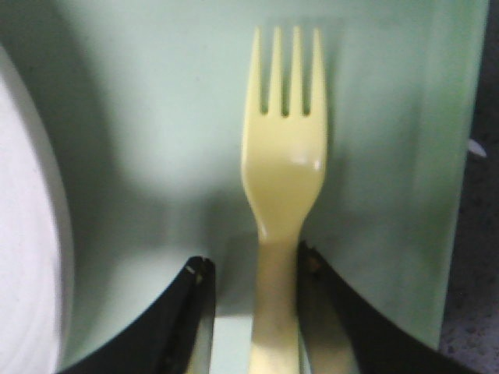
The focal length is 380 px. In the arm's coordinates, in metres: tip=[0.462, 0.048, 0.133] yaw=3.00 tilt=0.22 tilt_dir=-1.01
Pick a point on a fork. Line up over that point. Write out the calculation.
Fork: at (283, 160)
Spot straight below the gripper: (256, 283)
Gap right in the picture ≈ 0.008 m
Gap up in the picture ≈ 0.037 m
Picture right, in the arm's axes = (cos(yaw), sin(yaw)) = (cos(3.00), sin(3.00)) = (-0.990, 0.141)
Picture up, in the arm's axes = (-sin(yaw), cos(yaw)) = (-0.141, -0.990)
Move = gap right · picture right + gap up · picture up = 0.008 · (-0.990, 0.141) + 0.037 · (-0.141, -0.990) = (-0.013, -0.036) m
Target = tip + move = (0.462, 0.048) + (-0.013, -0.036) = (0.449, 0.012) m
Length of the move = √((-0.013)² + (-0.036)²) = 0.038 m
Lined up already (within 0.02 m)? 0.038 ≥ 0.02, so no
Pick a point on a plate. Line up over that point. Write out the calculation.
Plate: at (35, 233)
Spot straight below the gripper: (256, 283)
Gap right in the picture ≈ -0.072 m
Gap up in the picture ≈ 0.014 m
Picture right, in the arm's axes = (cos(yaw), sin(yaw)) = (cos(3.00), sin(3.00)) = (-0.990, 0.141)
Picture up, in the arm's axes = (-sin(yaw), cos(yaw)) = (-0.141, -0.990)
Move = gap right · picture right + gap up · picture up = -0.072 · (-0.990, 0.141) + 0.014 · (-0.141, -0.990) = (0.069, -0.024) m
Target = tip + move = (0.462, 0.048) + (0.069, -0.024) = (0.531, 0.024) m
Length of the move = √(0.069² + (-0.024)²) = 0.073 m
Lined up already (within 0.02 m)? 0.073 ≥ 0.02, so no
